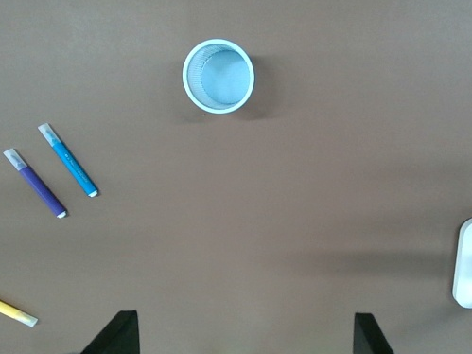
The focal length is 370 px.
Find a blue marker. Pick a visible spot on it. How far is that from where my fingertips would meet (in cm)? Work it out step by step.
Where the fingertips would meet: pixel (250, 322), depth ≈ 16.4 cm
Blue marker: pixel (59, 147), depth ≈ 57.5 cm
Ahead = object depth - fingertip depth = 57.5 - 16.4 = 41.1 cm
Right of the fingertips ≈ -33.0 cm
Down from the fingertips ≈ -12.6 cm
Distance = sqrt(ahead^2 + right^2 + down^2) = sqrt(41.1^2 + (-33.0)^2 + (-12.6)^2) = 54.2 cm
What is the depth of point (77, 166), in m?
0.587
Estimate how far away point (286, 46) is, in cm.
53.8
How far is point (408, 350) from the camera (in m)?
0.690
